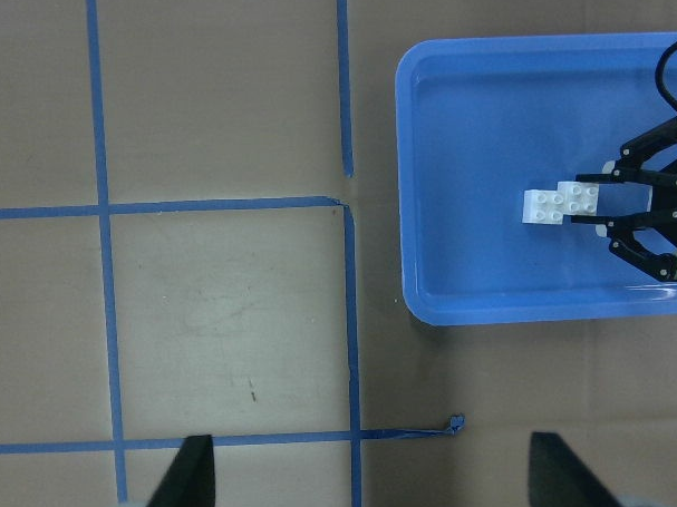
Depth to the point at (284, 390), please. In millimetres, please.
Answer:
Roughly 525 mm.
Estimate the distance that separates the point at (651, 305) and the point at (12, 157). In millimetres, please.
Answer:
Roughly 638 mm.
How far away from the viewer does the tray at pixel (422, 207) sit (millimetres)? Don't guess: give "none" if it isn't shown.
Answer:
Roughly 515 mm.
Point to any blocks, then give the depth in millimetres. Don't guess: give "none" if it isn't shown.
Answer:
(560, 203), 496 mm
